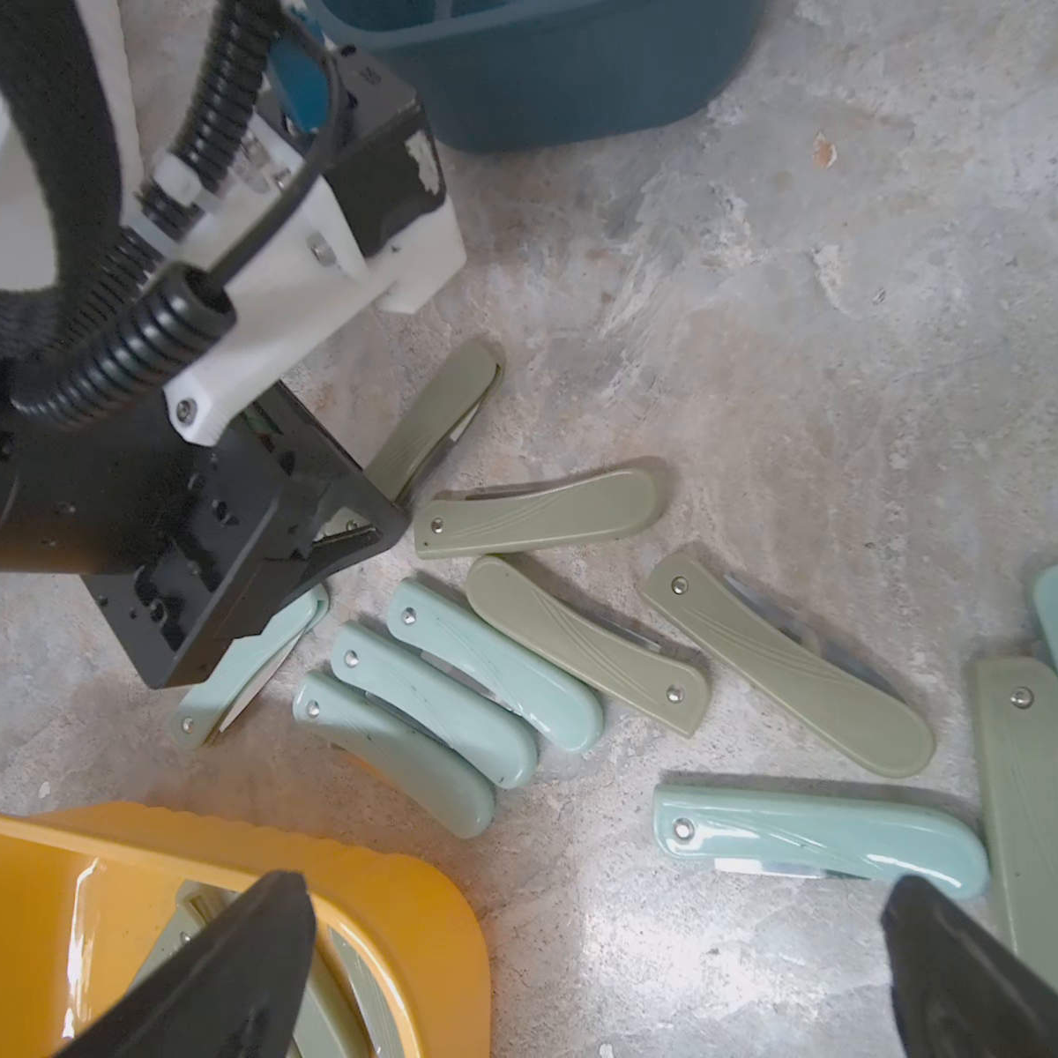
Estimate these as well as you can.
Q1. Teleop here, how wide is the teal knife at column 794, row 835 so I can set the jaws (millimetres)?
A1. 23 millimeters.

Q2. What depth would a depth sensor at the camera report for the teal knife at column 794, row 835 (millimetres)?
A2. 185 millimeters.

